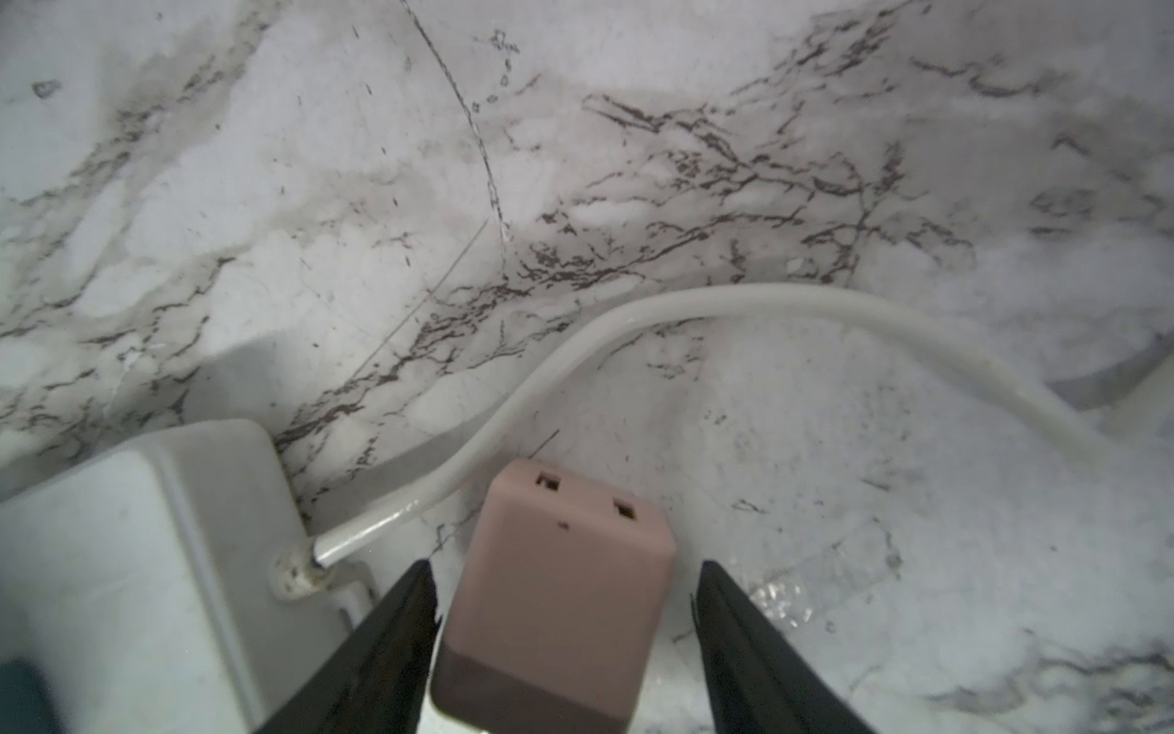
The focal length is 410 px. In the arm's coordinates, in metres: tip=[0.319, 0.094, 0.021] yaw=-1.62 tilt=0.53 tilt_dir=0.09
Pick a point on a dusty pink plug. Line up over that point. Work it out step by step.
Dusty pink plug: at (572, 540)
Spot straight below the gripper: (575, 590)
Offset right in the picture ≈ 0.000 m
Offset up in the picture ≈ 0.015 m
Picture right, in the arm's axes = (cos(yaw), sin(yaw)) = (cos(-1.62), sin(-1.62)) = (-0.049, -0.999)
Picture up, in the arm's axes = (-sin(yaw), cos(yaw)) = (0.999, -0.049)
Move = offset right × picture right + offset up × picture up = 0.000 × (-0.049, -0.999) + 0.015 × (0.999, -0.049) = (0.015, -0.001) m
Goal = tip + move = (0.319, 0.094) + (0.015, -0.001) = (0.334, 0.093) m
Distance to move = √(0.015² + (-0.001)²) = 0.015 m
Lined up already (within 0.02 m)? 0.015 < 0.02, so yes
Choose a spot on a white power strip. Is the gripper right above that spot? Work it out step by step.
White power strip: at (126, 573)
Spot straight below the gripper: (575, 590)
Offset right in the picture ≈ -0.088 m
Offset up in the picture ≈ 0.008 m
Picture right, in the arm's axes = (cos(yaw), sin(yaw)) = (cos(-1.62), sin(-1.62)) = (-0.049, -0.999)
Picture up, in the arm's axes = (-sin(yaw), cos(yaw)) = (0.999, -0.049)
Move = offset right × picture right + offset up × picture up = -0.088 × (-0.049, -0.999) + 0.008 × (0.999, -0.049) = (0.012, 0.088) m
Goal = tip + move = (0.319, 0.094) + (0.012, 0.088) = (0.331, 0.182) m
Distance to move = √(0.012² + 0.088²) = 0.089 m
Lined up (within 0.02 m)? 0.089 ≥ 0.02, so no
